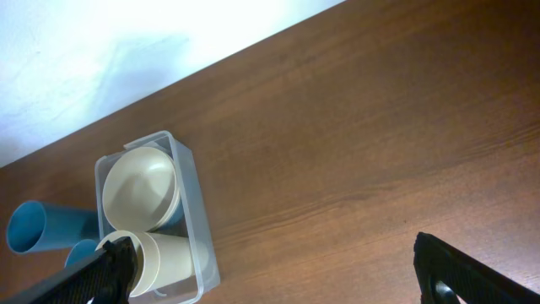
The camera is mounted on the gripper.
How far to the side of the end effector does the container seen at [194, 224] lie? Roughly is fine.
left: 133 millimetres

How far past the fingertips, in the pointing direction, is the container seen at [194, 224]? Roughly is fine.
319 millimetres

